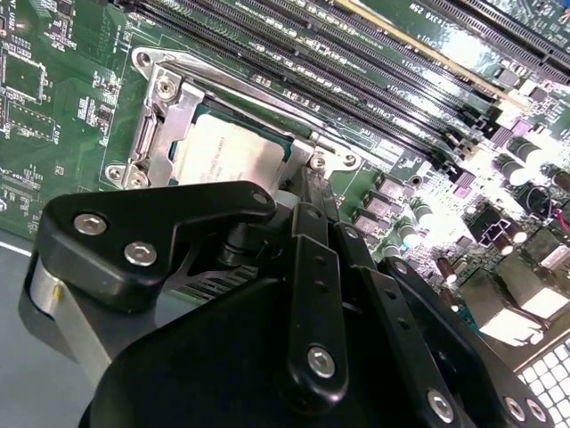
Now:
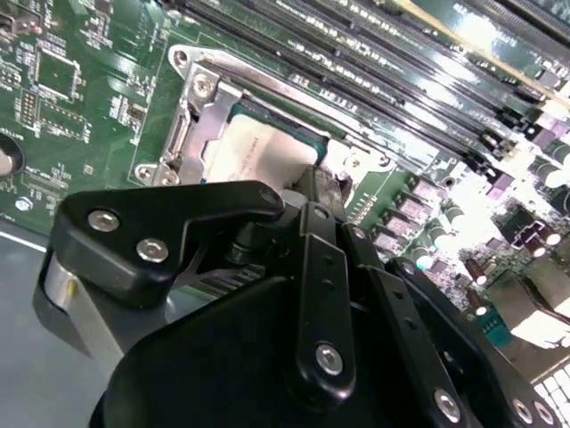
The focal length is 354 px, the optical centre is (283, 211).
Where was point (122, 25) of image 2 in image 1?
[85, 27]
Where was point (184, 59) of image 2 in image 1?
[147, 60]
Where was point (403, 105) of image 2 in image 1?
[365, 104]
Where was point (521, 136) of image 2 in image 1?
[481, 135]
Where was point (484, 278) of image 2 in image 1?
[454, 277]
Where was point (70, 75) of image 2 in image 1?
[37, 77]
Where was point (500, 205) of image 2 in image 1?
[469, 203]
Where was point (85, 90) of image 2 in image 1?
[52, 92]
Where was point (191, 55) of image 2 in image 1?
[153, 57]
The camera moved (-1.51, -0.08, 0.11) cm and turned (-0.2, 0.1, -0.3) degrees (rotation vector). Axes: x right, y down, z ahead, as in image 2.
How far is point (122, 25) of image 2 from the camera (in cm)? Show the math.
Same point in image 1: (85, 27)
Lens distortion: small
With the camera's turn undone = (85, 27) rotated by (0.2, -0.1, 0.3) degrees = (85, 24)
Disparity in x = 85 - 122 = -37 px
Pixels from centre = 85 - 283 = -198 px
Depth = (focal length * move right - pixels from centre * move ahead) / disparity = (354 * (-1.51) - (-198) * 0.11) / (-37) = (-534.54 - (-21.78)) / (-37) = -512.76 / (-37) = 13.9 cm
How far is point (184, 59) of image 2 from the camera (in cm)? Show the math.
Same point in image 1: (147, 60)
Lens distortion: small
With the camera's turn undone = (147, 60) rotated by (0.2, -0.1, 0.3) degrees = (147, 58)
Disparity in x = 147 - 184 = -37 px
Pixels from centre = 147 - 283 = -136 px
Depth = (focal length * move right - pixels from centre * move ahead) / disparity = (354 * (-1.51) - (-136) * 0.11) / (-37) = (-534.54 - (-14.96)) / (-37) = -519.58 / (-37) = 14.0 cm
